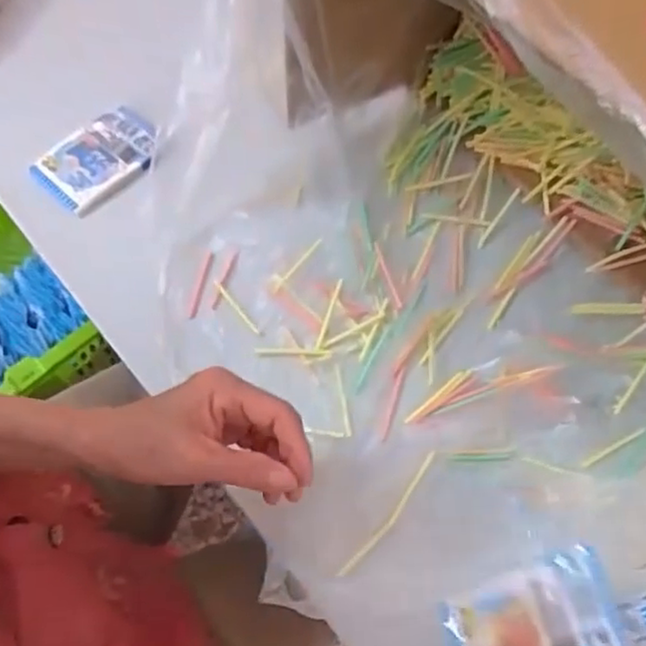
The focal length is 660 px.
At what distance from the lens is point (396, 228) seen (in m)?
0.586

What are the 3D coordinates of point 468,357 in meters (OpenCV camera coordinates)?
(0.118, 0.030, 0.522)

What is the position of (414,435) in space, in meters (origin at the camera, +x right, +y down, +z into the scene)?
(0.072, 0.088, 0.496)

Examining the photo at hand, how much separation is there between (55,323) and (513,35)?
0.651m

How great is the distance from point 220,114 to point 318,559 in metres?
0.343

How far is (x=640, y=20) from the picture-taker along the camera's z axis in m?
0.350

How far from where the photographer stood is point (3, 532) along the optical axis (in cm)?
39.3

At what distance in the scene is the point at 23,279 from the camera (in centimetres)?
85.2

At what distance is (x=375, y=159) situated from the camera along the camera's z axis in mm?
613

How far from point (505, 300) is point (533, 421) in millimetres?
109

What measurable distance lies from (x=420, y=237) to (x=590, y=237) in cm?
14.6

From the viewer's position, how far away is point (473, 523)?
0.460 meters

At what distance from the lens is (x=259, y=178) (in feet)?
1.926

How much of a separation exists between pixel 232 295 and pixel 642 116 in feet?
1.133

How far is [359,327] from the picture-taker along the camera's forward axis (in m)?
0.542

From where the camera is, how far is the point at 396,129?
24.67 inches

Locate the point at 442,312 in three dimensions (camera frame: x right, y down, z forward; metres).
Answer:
(0.101, -0.006, 0.545)

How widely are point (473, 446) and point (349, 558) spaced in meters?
0.128
